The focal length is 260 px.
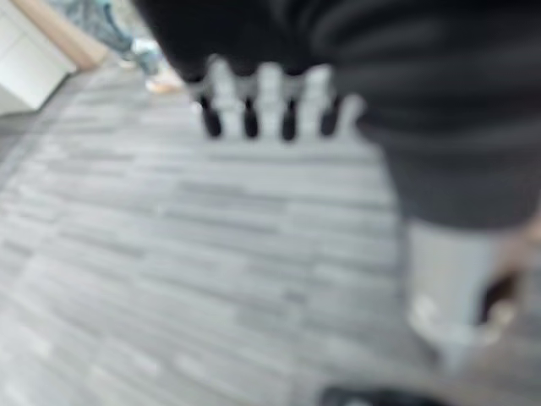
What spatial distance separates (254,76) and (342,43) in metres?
0.06

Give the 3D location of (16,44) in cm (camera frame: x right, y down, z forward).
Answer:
(-111.8, -76.1, 111.4)

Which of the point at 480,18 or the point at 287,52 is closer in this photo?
the point at 480,18

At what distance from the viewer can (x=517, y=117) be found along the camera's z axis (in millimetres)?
69

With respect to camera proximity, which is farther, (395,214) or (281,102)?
(395,214)

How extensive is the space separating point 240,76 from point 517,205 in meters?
0.12

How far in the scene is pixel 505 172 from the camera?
0.267ft

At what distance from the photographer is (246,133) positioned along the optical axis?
0.15 m

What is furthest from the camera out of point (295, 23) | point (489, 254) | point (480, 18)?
point (489, 254)

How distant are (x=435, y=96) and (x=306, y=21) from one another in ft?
0.12

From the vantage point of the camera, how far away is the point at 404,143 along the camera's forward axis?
79mm

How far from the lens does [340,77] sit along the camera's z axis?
0.07m

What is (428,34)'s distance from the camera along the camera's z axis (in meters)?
0.05

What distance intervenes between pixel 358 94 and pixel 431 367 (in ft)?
1.17

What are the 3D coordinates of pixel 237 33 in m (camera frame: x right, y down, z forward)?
(-0.011, -0.056, 0.079)

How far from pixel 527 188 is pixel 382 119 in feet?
0.19

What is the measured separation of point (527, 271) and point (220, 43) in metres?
0.41

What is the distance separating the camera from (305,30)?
7.0 cm

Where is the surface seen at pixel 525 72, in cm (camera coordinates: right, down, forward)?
(5.0, -3.0, 5.2)

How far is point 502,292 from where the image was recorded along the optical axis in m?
0.13

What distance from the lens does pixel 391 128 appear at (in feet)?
0.24

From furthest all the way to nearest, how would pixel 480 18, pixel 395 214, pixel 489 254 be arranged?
pixel 395 214, pixel 489 254, pixel 480 18

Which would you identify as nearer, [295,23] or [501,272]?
[295,23]
